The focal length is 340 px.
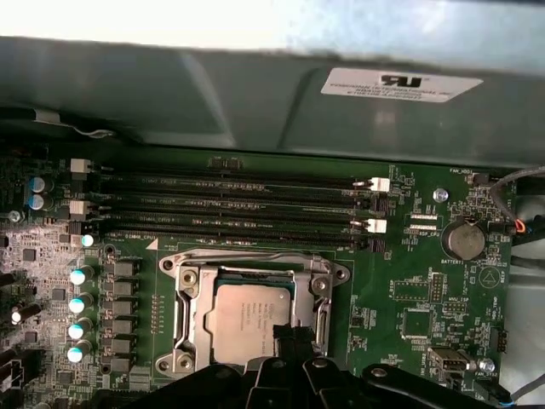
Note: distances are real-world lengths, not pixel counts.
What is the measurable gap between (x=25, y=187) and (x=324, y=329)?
177mm

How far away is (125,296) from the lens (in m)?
0.181

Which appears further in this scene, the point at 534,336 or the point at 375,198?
the point at 534,336

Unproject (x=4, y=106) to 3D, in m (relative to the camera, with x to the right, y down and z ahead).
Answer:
(-0.099, -0.038, 0.123)

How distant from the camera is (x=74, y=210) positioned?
16.1 cm

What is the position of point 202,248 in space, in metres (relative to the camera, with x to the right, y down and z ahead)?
(-0.038, 0.021, 0.182)

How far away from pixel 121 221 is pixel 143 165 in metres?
0.032

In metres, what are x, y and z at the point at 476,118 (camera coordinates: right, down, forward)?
(0.056, -0.025, 0.092)

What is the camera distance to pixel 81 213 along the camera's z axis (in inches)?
6.35

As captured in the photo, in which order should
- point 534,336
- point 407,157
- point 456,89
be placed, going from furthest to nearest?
point 534,336 → point 407,157 → point 456,89

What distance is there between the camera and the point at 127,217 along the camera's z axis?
0.588 feet

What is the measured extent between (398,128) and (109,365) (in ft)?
0.617

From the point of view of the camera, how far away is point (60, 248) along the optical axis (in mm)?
180

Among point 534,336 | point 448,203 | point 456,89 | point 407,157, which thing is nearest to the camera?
point 456,89

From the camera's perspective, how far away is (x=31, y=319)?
18.1 cm

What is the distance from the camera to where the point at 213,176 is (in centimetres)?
17.9

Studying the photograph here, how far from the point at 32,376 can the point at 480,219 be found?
0.848 ft

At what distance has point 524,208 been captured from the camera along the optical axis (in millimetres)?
202

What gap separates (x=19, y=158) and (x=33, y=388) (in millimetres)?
125

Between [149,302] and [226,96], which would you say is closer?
[226,96]

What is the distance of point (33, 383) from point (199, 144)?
15.9 centimetres

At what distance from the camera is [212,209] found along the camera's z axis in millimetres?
180

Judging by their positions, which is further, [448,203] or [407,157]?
[448,203]
